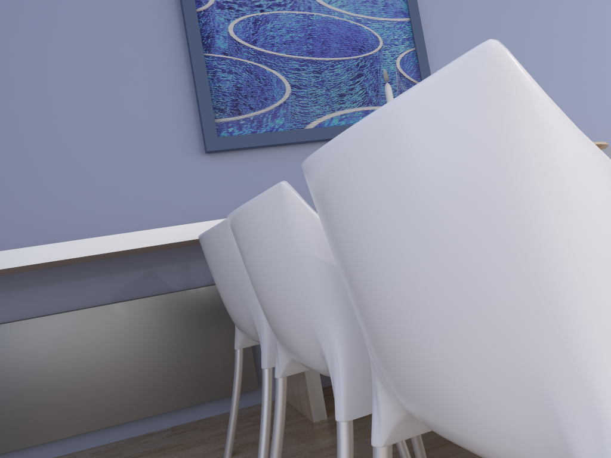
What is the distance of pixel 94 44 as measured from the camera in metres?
2.39

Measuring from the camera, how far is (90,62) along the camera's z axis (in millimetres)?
2381

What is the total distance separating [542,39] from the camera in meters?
3.18

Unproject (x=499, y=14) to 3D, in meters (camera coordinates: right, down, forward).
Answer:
(1.13, -1.26, 3.10)

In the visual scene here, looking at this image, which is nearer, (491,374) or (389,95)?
(491,374)

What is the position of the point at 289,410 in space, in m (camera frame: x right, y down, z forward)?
(-0.07, 0.78, 2.28)

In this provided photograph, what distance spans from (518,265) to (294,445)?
164 centimetres

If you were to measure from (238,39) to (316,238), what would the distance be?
6.15 feet

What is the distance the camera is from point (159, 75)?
2.47 m

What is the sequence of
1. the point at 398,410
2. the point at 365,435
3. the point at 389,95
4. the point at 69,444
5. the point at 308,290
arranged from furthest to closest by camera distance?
the point at 69,444, the point at 365,435, the point at 389,95, the point at 308,290, the point at 398,410

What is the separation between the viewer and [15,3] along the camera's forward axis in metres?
2.31

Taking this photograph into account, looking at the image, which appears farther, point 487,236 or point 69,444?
point 69,444

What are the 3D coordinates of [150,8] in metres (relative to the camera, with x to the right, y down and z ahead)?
(-0.73, -1.03, 2.48)

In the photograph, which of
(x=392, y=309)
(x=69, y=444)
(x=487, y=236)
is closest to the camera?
(x=487, y=236)

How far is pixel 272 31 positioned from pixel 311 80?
30 cm

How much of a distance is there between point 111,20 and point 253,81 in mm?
696

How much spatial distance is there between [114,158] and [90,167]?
4.2 inches

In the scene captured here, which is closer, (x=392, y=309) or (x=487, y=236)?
(x=487, y=236)

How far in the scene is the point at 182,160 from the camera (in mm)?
2464

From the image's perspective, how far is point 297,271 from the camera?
3.13 feet

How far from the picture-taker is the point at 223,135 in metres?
2.46

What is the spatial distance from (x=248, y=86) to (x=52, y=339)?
1408 mm

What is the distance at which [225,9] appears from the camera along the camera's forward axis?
2522mm
